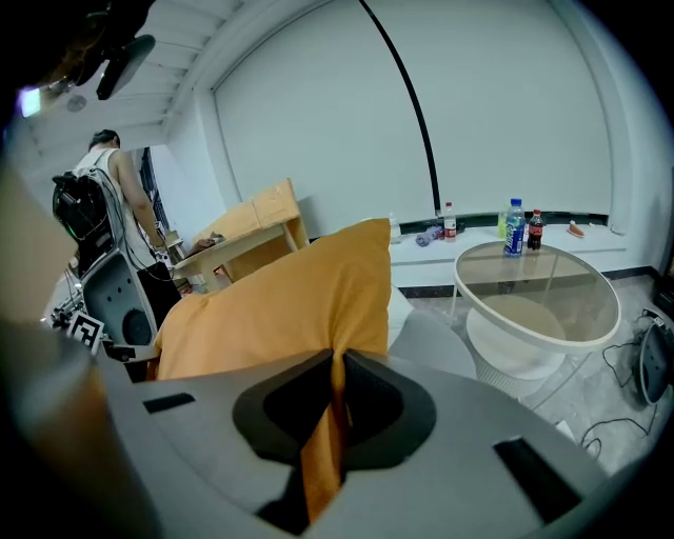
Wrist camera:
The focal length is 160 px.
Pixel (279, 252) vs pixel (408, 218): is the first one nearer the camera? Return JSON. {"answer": false}
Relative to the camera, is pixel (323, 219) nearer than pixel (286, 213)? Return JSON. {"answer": false}
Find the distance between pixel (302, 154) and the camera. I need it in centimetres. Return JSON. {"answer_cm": 104.3}
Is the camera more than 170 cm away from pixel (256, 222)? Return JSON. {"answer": false}
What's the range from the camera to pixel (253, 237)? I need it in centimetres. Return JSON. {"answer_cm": 77.3}
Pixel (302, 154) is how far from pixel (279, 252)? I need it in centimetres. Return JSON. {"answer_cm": 80.3}
